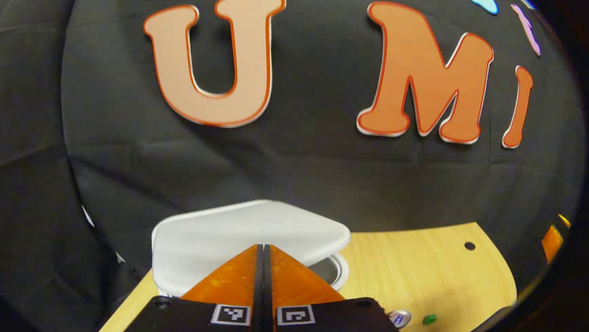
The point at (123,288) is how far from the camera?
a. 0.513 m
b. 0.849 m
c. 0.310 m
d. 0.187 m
a. 0.513 m
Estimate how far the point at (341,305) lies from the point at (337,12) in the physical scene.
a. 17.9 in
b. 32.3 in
a. 17.9 in
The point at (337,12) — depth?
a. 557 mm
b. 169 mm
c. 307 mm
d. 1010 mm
c. 307 mm
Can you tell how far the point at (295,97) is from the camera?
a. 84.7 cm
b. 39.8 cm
b. 39.8 cm
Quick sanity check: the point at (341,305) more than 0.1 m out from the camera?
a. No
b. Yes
a. No
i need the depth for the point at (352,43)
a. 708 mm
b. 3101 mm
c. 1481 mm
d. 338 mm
d. 338 mm
